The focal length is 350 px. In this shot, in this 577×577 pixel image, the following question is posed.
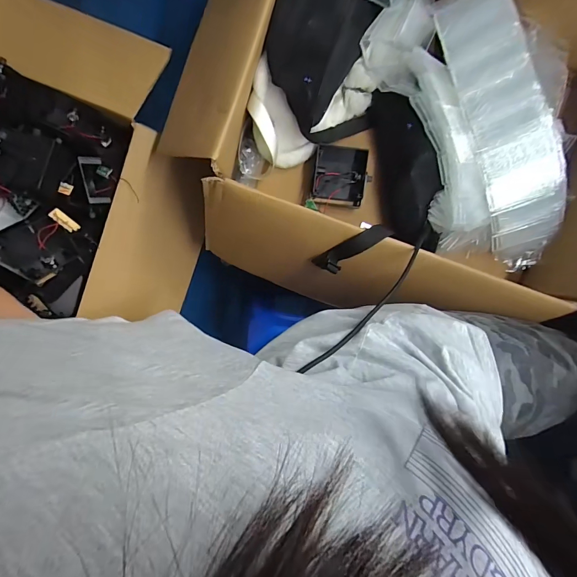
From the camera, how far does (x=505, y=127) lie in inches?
19.28

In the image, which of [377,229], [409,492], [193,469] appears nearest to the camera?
[193,469]

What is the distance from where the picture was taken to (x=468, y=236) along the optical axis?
604mm

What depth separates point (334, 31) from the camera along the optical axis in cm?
48.8

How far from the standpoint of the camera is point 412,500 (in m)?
0.171

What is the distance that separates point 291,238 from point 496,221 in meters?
0.320

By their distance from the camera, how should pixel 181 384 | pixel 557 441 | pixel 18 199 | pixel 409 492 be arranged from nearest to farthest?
1. pixel 409 492
2. pixel 181 384
3. pixel 18 199
4. pixel 557 441

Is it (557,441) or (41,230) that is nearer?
(41,230)

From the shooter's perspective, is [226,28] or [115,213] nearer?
[226,28]

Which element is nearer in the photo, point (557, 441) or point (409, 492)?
point (409, 492)

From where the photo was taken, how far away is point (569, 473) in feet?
3.484

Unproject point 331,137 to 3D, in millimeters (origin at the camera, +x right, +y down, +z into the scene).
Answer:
(71, -249, 581)

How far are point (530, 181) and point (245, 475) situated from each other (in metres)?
0.583

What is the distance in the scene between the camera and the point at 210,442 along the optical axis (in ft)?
0.535

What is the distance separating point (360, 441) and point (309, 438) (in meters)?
0.030

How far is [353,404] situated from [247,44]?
48.2 cm

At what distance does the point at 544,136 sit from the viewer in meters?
0.480

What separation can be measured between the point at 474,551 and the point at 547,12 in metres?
0.843

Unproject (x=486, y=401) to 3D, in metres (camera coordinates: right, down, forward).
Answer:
(0.224, 0.128, 0.398)

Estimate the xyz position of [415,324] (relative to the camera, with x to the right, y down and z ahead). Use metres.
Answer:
(0.146, 0.041, 0.404)

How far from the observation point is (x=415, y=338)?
0.404 meters

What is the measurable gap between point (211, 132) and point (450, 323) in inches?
15.63

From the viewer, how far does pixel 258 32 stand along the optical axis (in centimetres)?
47.1
